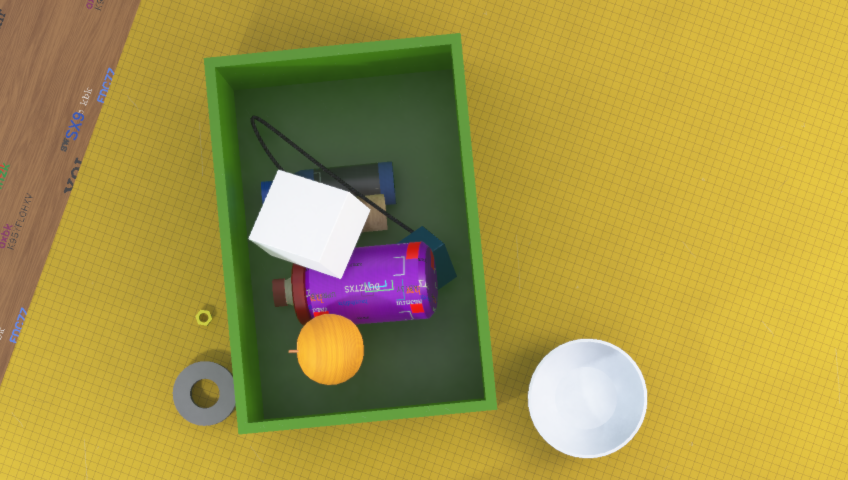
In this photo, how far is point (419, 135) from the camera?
2.853 metres

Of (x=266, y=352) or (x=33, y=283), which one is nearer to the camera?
(x=266, y=352)

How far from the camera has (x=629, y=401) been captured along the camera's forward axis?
282.2 cm

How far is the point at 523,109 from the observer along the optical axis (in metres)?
2.856

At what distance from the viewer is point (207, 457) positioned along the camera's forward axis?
2842 mm

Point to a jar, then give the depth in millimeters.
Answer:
(371, 286), 2654 millimeters

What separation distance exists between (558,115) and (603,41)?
9.5cm

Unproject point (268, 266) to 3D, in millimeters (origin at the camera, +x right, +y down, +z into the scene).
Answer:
(-169, 29, 2848)

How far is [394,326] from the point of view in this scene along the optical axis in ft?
9.326

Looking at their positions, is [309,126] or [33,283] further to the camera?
[33,283]

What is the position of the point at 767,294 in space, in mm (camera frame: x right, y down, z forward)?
(372, 59, 2841)

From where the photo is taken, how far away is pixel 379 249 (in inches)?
105.27

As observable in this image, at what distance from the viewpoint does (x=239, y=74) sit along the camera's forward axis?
2.721 metres

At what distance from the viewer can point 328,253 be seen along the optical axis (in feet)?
8.589

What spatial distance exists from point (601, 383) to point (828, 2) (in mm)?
483

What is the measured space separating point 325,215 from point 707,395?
0.498m

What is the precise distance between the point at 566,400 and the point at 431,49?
16.90 inches
